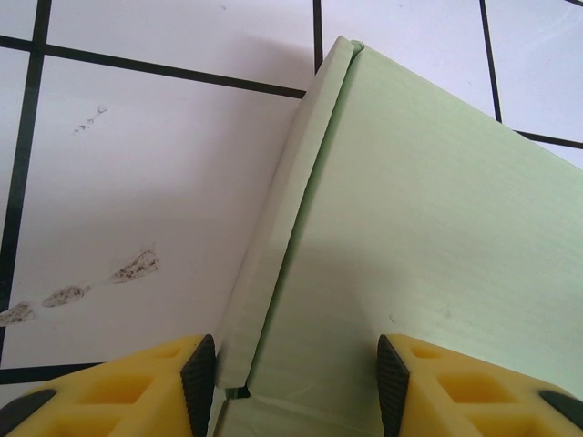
- the spot at (199, 112) camera distance (cm): 13
- the spot at (177, 136) depth value (cm): 13
- range to the spot at (135, 270) (cm): 11
- viewer distance to the spot at (263, 42) (cm): 14
- farther one between the spot at (237, 172) and the spot at (414, 370): spot at (237, 172)
- the spot at (387, 141) distance from viewpoint (cm): 10
